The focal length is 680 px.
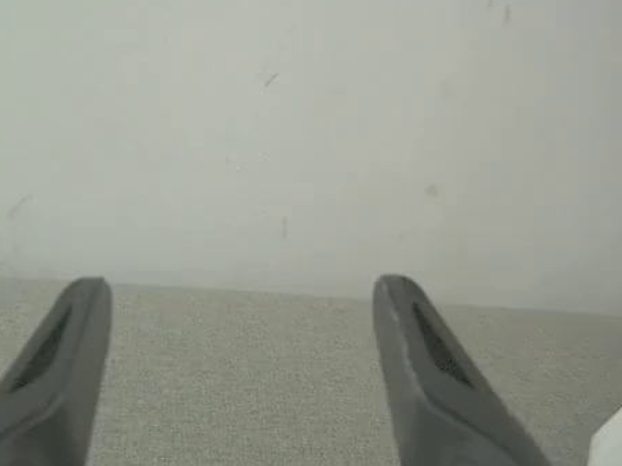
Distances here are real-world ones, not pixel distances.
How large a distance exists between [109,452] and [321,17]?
35.5 centimetres

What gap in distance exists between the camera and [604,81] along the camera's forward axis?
1.874ft

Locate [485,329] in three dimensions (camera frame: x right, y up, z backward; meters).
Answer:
(0.115, -0.065, -0.468)

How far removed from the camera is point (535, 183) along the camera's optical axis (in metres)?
0.61

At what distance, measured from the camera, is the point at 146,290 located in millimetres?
443

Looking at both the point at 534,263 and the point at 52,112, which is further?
the point at 534,263

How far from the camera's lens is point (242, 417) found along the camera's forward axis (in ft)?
1.07

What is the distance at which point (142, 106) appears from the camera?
1.721ft

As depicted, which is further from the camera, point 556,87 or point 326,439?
point 556,87

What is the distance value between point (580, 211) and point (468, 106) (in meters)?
0.15

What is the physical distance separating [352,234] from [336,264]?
32 millimetres

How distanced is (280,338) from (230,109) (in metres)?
0.21

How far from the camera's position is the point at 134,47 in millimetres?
504

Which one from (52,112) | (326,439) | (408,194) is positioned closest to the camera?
(326,439)

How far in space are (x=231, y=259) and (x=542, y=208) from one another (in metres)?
0.28

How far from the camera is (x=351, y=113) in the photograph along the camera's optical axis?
55.3 cm

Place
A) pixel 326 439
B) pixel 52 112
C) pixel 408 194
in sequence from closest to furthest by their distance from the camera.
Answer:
pixel 326 439 → pixel 52 112 → pixel 408 194

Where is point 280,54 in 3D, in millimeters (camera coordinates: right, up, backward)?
(-25, 138, -522)

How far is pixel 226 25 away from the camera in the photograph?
506mm

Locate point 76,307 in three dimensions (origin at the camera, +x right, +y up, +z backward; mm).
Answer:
(-33, -11, -94)

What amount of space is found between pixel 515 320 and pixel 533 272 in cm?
17.4

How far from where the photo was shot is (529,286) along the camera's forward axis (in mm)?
657
